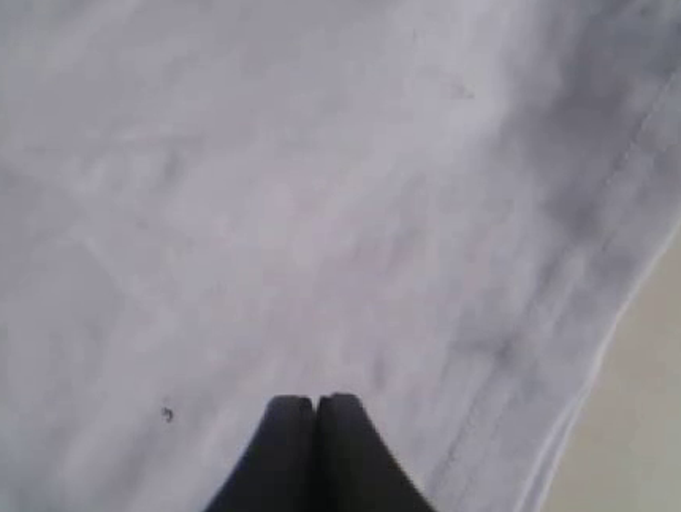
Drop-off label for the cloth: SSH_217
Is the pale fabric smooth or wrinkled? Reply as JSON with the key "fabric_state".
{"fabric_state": "wrinkled"}
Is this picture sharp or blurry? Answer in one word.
Blurry
Depth reading at the spot at pixel [456, 435]? (in mm) Tell me briefly.
Around 207 millimetres.
Range to the spot at pixel [431, 197]? (in mm) Tell me briefly.
About 202 millimetres.
Check whether the distance from the camera to the stitched hem seen at [620, 224] is below 100 millimetres. Return a boolean.
false
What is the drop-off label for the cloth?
The drop-off label for the cloth is SSH_217.
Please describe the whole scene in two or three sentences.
A pale whitish-grey cloth with a seam along its right side covers most of the view, lying on a beige surface. There is a small dark mark on the cloth toward the lower left. The dark tips of a gripper reach in from the bottom edge.
Which is the more distant of the spot at pixel [311, 479] and the spot at pixel [60, 116]? Tell me briefly.
The spot at pixel [60, 116] is farther.
